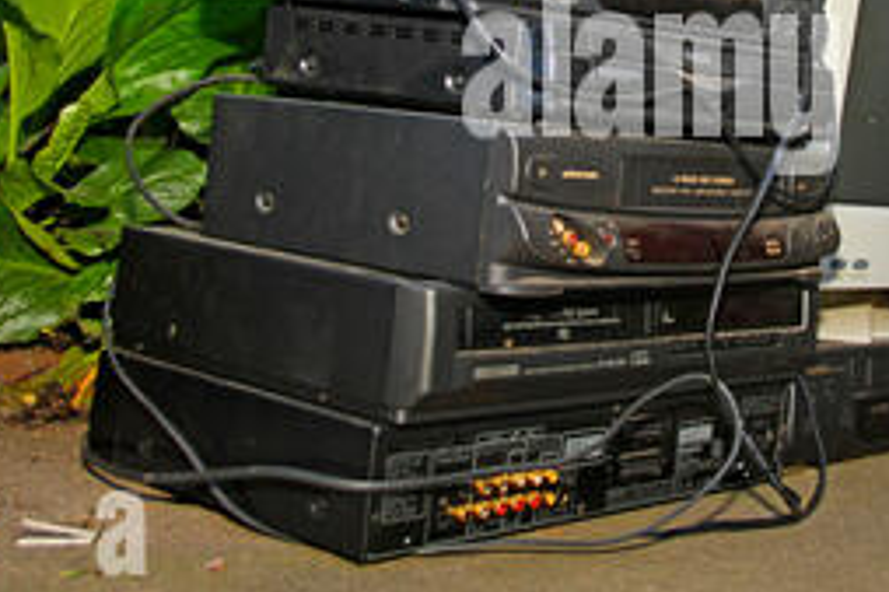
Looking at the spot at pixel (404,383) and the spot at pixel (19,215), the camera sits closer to the spot at pixel (404,383).
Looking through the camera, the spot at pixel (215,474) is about 1.51 m away.
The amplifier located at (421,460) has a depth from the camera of 1.46 m.
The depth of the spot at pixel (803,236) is 1.69 m.
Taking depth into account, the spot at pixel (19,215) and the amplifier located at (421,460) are 0.50 m apart.
